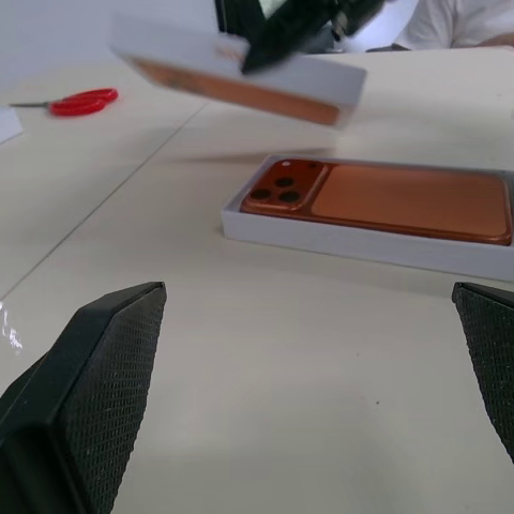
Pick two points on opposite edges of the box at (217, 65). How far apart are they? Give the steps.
Physical span ≈ 18.2 cm
Opposite edges: (111, 39), (357, 101)
Apparent span = √((357 - 111)² + (101 - 39)²) = 254 px
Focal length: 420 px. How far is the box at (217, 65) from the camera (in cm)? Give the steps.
Distance from the camera = focal length × physical span / apparent span = 420 × 18.2 / 254 = 30.1 cm
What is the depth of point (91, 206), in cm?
34.2
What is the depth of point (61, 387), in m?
0.060
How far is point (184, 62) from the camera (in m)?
0.297
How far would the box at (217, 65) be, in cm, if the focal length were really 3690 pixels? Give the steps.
Distance from the camera = focal length × physical span / apparent span = 3690 × 18.2 / 254 = 264.4 cm
